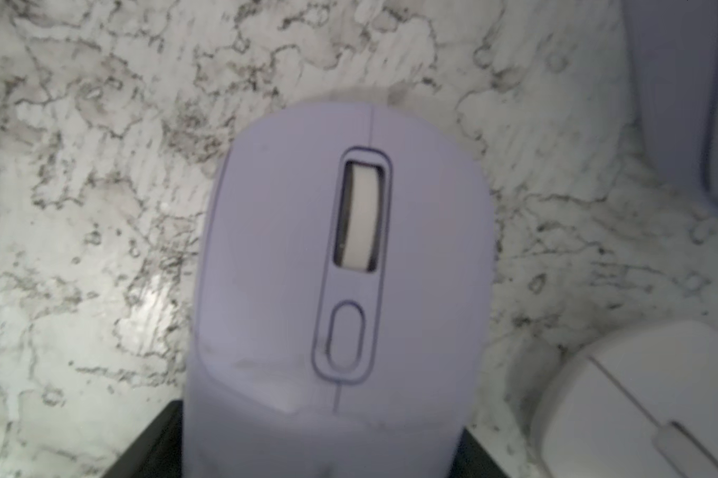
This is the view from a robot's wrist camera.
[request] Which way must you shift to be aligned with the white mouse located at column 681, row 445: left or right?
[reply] Right, that's it.
